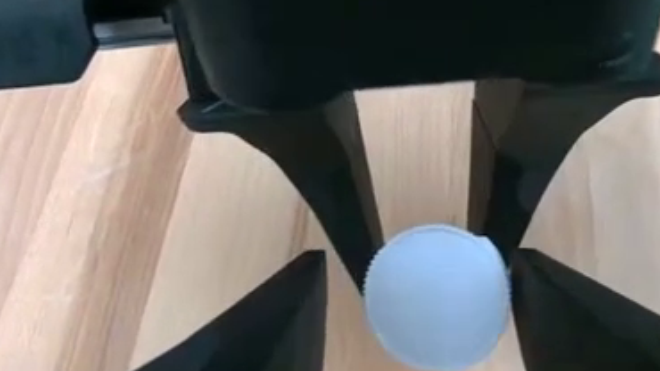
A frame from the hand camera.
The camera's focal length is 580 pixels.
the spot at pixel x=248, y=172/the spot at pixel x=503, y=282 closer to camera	the spot at pixel x=503, y=282
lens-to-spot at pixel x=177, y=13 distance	0.108 m
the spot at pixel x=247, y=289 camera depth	0.184 m
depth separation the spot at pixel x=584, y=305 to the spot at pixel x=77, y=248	0.118 m
